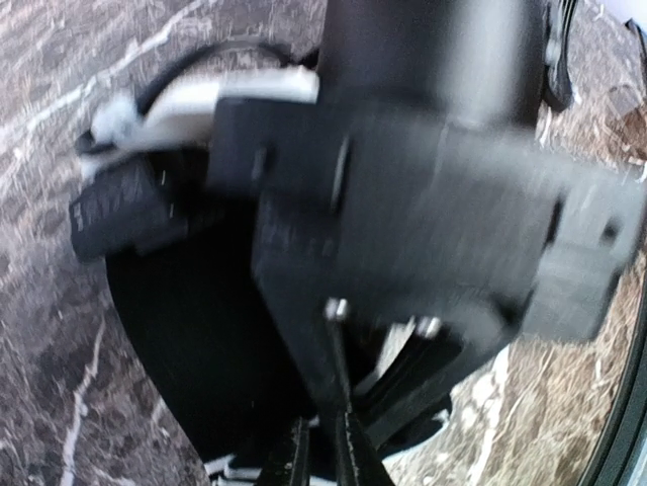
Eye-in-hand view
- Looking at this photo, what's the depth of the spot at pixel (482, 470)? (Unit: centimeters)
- approximately 11.9 cm
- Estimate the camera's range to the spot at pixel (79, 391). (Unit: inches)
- approximately 4.3 in
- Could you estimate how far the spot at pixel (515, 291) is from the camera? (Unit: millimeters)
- approximately 39 mm
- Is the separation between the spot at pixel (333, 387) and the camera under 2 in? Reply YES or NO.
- NO
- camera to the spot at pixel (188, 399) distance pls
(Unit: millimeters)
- approximately 114 mm
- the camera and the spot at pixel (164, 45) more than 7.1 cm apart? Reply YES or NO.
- YES
